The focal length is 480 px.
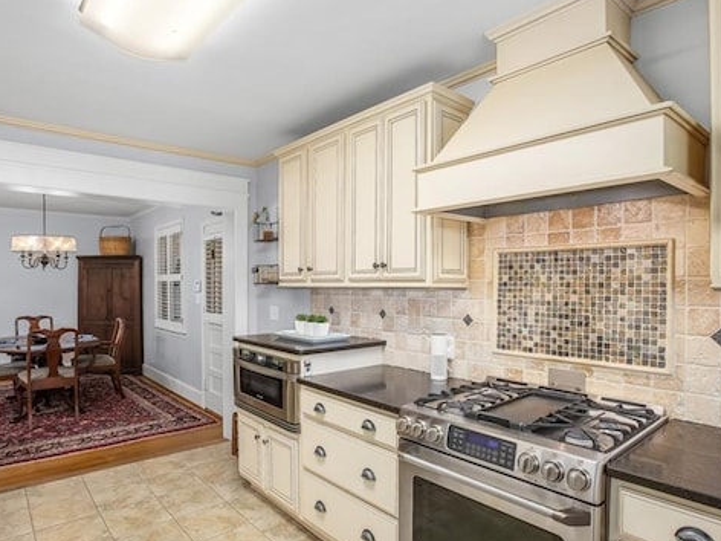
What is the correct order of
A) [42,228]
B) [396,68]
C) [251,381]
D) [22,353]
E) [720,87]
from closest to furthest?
[720,87] → [396,68] → [251,381] → [22,353] → [42,228]

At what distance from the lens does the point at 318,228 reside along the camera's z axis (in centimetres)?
304

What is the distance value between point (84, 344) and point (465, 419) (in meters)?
4.65

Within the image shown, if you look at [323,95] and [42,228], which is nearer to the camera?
[323,95]

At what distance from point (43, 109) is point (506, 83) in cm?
273

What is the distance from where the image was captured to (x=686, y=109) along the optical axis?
6.04 feet

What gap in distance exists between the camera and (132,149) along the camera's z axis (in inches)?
141

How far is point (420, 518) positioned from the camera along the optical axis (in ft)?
6.22

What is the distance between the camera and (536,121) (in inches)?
71.0

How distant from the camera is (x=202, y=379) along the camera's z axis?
17.4 feet

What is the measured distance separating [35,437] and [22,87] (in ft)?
10.3

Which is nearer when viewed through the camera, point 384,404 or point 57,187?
point 384,404

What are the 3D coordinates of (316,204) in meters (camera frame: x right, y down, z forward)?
(-0.28, -0.42, 3.04)

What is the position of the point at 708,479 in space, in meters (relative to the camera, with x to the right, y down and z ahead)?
(0.94, 0.57, 1.30)

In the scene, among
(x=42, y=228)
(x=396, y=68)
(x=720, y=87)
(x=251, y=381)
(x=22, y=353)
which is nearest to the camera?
(x=720, y=87)

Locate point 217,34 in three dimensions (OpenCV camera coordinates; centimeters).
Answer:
(-63, -103, 211)

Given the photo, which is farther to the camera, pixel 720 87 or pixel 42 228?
pixel 42 228

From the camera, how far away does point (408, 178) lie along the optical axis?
2.45 metres

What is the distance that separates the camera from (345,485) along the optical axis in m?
2.31

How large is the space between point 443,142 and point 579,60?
72cm

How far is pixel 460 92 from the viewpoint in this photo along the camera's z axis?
8.52ft

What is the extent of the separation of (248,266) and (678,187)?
10.6 ft

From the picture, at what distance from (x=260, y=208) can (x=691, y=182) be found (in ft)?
10.6
